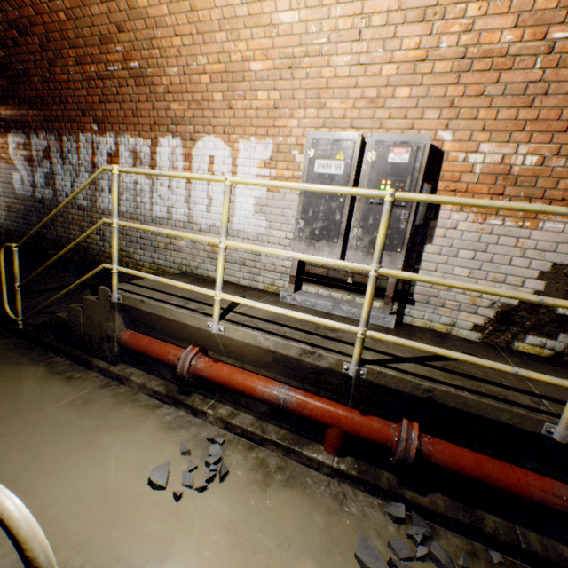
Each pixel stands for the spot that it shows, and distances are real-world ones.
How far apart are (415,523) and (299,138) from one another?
3722mm

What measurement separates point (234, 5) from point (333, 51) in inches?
44.9

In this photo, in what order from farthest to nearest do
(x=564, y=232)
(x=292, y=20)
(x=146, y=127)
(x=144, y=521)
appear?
(x=146, y=127) > (x=292, y=20) > (x=564, y=232) > (x=144, y=521)

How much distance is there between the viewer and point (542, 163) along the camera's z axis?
2.58 metres

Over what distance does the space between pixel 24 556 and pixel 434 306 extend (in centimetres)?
339

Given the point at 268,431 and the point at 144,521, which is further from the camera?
the point at 268,431

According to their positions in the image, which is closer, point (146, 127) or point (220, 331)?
point (220, 331)

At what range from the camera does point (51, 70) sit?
171 inches

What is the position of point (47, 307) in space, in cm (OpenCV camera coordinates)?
(-361, 36, 434)

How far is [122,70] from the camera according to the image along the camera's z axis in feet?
12.8

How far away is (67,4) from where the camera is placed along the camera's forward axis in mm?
3566

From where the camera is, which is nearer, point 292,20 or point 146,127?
point 292,20

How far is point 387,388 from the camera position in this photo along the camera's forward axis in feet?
6.88

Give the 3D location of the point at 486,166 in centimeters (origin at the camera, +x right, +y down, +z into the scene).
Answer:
(196, -114, 274)

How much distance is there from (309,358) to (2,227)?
24.4 feet

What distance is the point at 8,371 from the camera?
9.95 ft

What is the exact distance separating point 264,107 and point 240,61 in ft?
1.73

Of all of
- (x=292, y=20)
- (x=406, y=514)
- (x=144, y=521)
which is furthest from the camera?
(x=292, y=20)

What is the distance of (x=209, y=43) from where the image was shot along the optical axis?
10.7 feet

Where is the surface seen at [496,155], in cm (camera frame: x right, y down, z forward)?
(202, -122, 269)

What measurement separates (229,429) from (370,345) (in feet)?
4.90

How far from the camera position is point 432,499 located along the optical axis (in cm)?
208

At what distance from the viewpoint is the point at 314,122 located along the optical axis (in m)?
3.23
